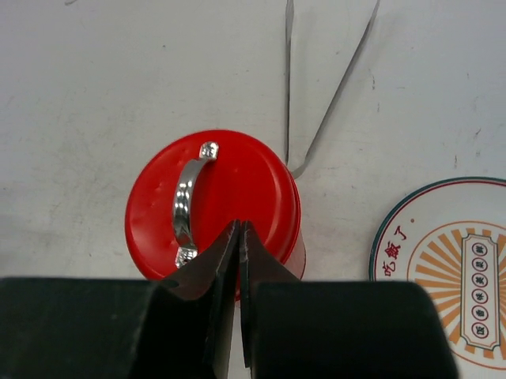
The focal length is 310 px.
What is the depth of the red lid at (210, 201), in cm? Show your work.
Physical span ≈ 10.3 cm
Edge pixels: (126, 212), (296, 190)
Apparent span = √((296 - 126)² + (212 - 190)²) = 171 px
Distance = focal length × physical span / apparent span = 310 × 10.3 / 171 = 18.7 cm
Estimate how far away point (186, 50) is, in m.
0.47
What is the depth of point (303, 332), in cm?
3.1
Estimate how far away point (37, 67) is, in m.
0.52
